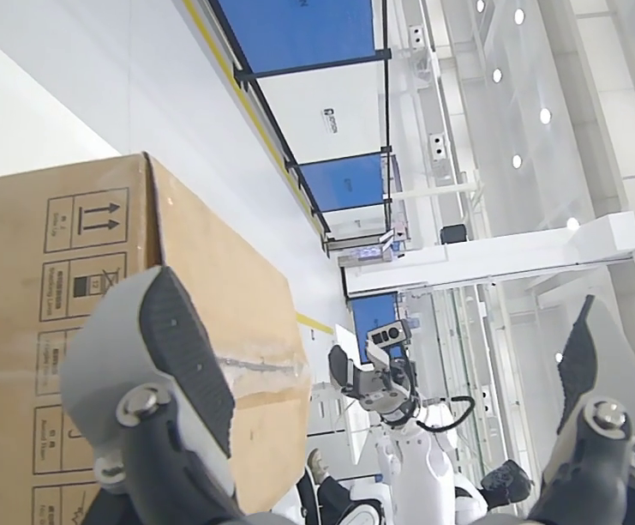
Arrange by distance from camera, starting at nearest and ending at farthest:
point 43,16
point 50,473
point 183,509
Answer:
1. point 183,509
2. point 50,473
3. point 43,16

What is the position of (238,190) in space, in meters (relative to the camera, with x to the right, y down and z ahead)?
(-0.552, -0.515, 3.047)

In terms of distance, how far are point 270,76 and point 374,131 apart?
1236mm

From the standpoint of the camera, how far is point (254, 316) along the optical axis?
0.378m

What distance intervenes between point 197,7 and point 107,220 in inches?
111.43

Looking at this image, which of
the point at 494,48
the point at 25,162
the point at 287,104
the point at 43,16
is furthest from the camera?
the point at 494,48

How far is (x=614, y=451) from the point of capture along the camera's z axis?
0.218 feet

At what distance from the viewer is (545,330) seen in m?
7.162

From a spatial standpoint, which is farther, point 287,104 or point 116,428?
point 287,104

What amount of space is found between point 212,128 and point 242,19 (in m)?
0.751

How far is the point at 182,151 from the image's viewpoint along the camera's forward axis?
88.04 inches

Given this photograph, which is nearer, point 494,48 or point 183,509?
point 183,509

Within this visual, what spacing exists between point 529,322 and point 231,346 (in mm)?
8171

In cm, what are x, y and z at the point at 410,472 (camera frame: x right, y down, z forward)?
(13.1, 30.0, 55.7)

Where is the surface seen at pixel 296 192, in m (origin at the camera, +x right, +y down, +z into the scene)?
(-0.243, -0.838, 5.041)

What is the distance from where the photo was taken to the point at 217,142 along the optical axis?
2.750 meters

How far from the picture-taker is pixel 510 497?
6.063 feet

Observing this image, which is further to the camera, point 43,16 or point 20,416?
point 43,16

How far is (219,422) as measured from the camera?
10.0 centimetres

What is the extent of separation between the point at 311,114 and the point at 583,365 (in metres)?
3.937

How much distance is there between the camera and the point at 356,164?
4707 millimetres

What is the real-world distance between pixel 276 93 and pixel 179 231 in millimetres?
3494

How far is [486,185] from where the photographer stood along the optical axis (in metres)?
7.278
